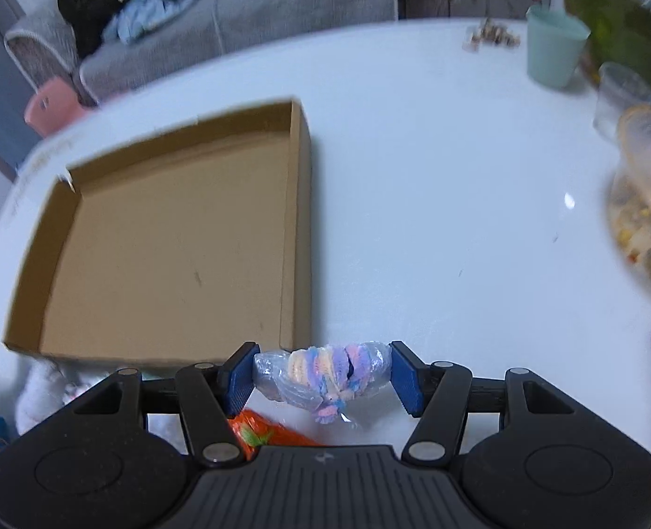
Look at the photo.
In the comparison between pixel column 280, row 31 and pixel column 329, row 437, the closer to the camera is pixel column 329, row 437.
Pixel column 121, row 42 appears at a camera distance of 76.4 centimeters.
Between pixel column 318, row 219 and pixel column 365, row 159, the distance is 7.1 centimeters.
